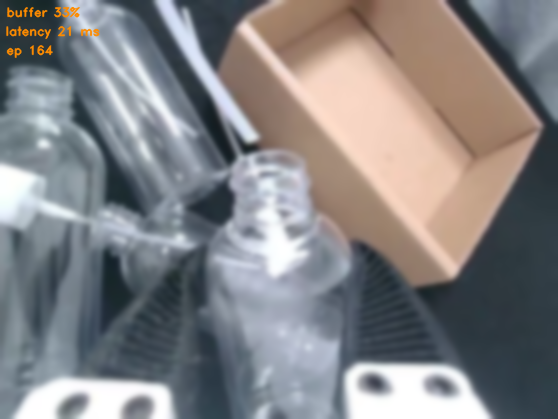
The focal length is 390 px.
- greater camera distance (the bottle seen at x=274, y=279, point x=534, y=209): point x=534, y=209
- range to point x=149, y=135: 17.2 centimetres
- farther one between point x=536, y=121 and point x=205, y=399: point x=536, y=121
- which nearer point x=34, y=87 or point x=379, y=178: point x=34, y=87
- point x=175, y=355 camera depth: 9.0 centimetres
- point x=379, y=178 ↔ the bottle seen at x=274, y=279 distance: 9.5 centimetres
